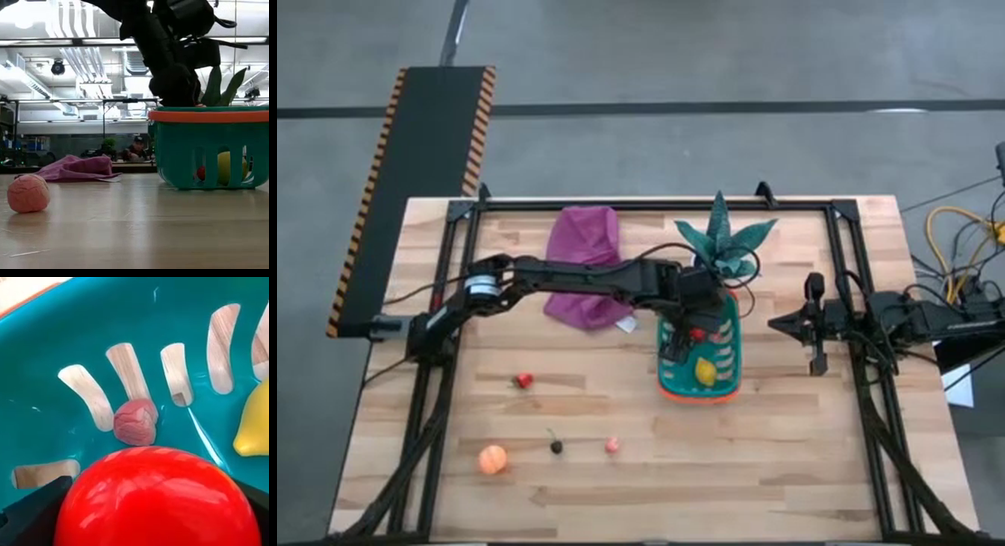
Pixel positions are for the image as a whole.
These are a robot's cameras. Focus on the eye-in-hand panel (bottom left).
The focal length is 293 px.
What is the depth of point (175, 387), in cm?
18.2
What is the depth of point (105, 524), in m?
0.067
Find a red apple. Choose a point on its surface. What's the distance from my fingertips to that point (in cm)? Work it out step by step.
Where the fingertips would meet: at (146, 489), depth: about 11.0 cm
Red apple: at (155, 523), depth: about 6.6 cm
Forward = object depth - fingertip depth = 6.6 - 11.0 = -4.4 cm
Right of the fingertips: about -0.2 cm
Down from the fingertips: about 0.0 cm
Distance = sqrt(forward^2 + right^2 + down^2) = sqrt((-4.4)^2 + (-0.2)^2 + 0.0^2) = 4.4 cm
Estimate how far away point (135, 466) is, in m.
0.073
